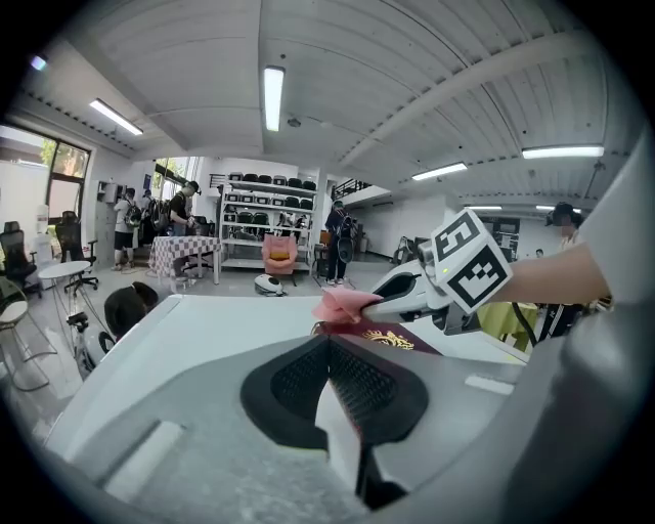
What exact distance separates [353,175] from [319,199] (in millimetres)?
1293

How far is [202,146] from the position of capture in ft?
8.598

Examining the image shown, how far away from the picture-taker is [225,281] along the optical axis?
2548 mm

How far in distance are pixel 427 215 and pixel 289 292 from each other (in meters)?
5.049

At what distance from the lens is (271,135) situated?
8.636 feet

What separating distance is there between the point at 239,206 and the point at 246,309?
3476 millimetres

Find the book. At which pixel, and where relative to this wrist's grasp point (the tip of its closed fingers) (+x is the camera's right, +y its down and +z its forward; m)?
[394, 340], offset (0.104, 0.082, 0.119)

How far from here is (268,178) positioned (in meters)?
3.075

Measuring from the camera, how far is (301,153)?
3.405 metres

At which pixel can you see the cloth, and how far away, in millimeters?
(343, 303), 217 millimeters

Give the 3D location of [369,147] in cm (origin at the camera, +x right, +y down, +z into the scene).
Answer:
(86.4, -226.6, 267.6)

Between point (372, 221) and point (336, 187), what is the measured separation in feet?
7.145

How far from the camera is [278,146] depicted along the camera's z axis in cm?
310.7

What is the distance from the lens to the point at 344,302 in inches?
8.54

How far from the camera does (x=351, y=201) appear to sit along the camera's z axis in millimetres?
6008

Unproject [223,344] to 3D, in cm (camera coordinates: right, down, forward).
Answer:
(-18.9, 15.6, 23.0)

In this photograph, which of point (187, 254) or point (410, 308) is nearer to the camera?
point (410, 308)

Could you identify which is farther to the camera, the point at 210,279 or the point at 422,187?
the point at 422,187
